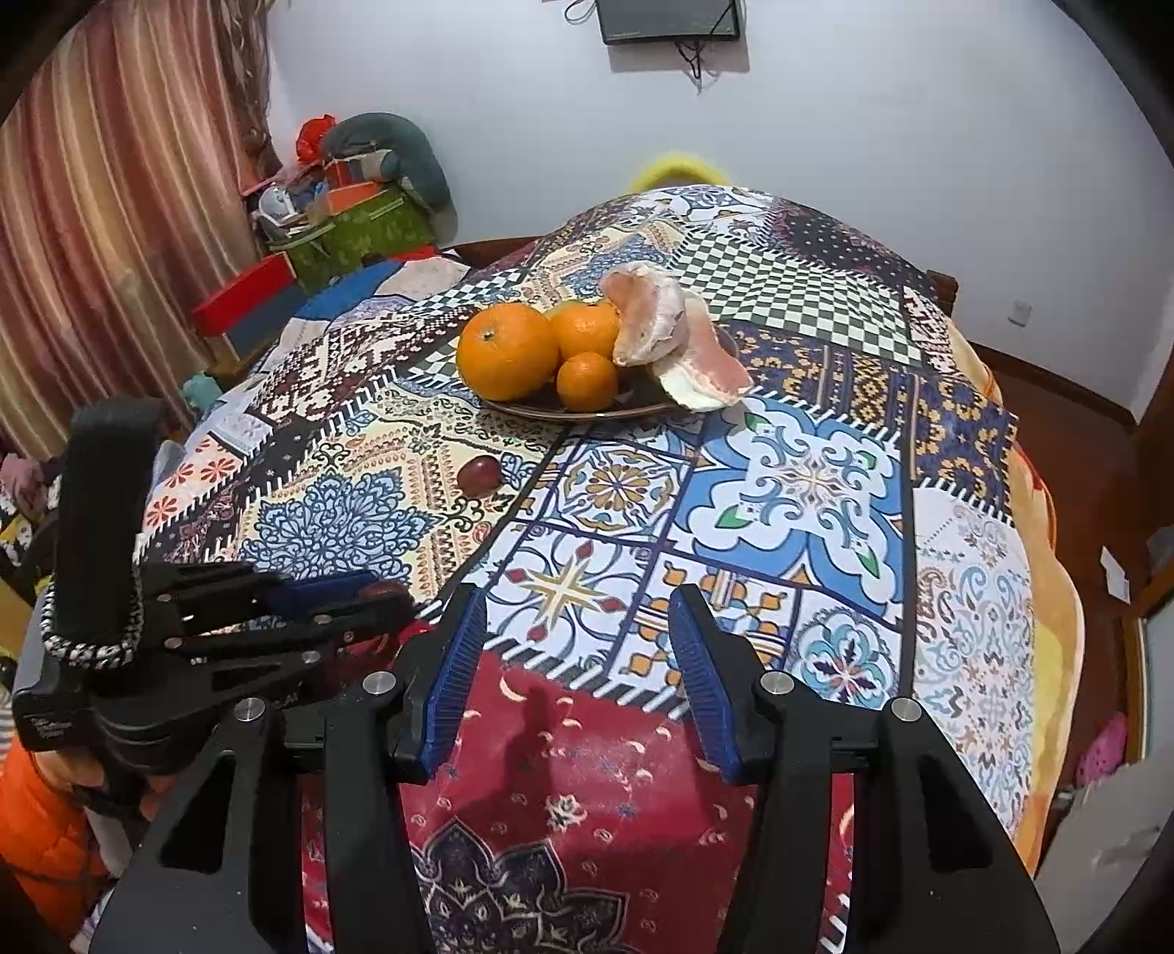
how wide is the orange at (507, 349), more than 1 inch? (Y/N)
Y
